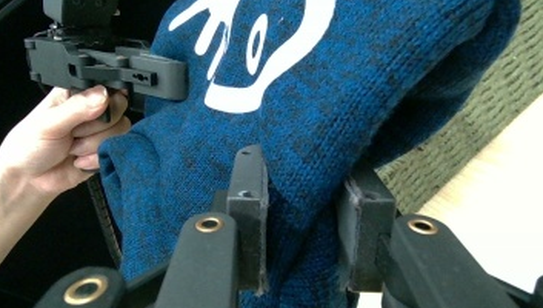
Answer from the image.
(1) Estimate the camera's range to the spot at [479, 42]. [centimetres] Round it. Don't use digits.
Solution: Eight centimetres
(2) How far back from the lens is the spot at [137, 237]? [centimetres] Round it. Don't use digits.
Solution: Fifteen centimetres
(3) Farther one, the spot at [168, 202] or the spot at [266, 116]?
Solution: The spot at [168, 202]
(4) How much distance lies between the spot at [266, 116] and the sweater seen at [299, 222], point to point? [centimetres] Round it. Don't use digits.
Solution: Three centimetres
